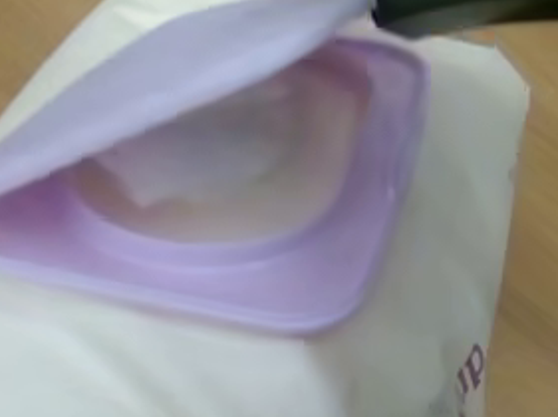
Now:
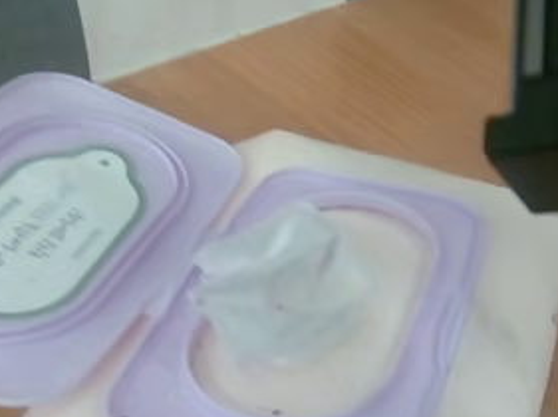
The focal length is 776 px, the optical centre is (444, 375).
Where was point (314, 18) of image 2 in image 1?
out of view
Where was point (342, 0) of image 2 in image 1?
out of view
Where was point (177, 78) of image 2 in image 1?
out of view
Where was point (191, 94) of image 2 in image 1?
out of view
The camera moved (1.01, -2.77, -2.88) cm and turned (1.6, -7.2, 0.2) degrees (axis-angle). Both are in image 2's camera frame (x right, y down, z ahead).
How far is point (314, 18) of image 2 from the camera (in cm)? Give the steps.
In image 1: out of view, so can't triangulate
Estimated depth ≈ 39.3 cm
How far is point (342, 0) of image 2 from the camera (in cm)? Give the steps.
In image 1: out of view, so can't triangulate
Estimated depth ≈ 40.9 cm
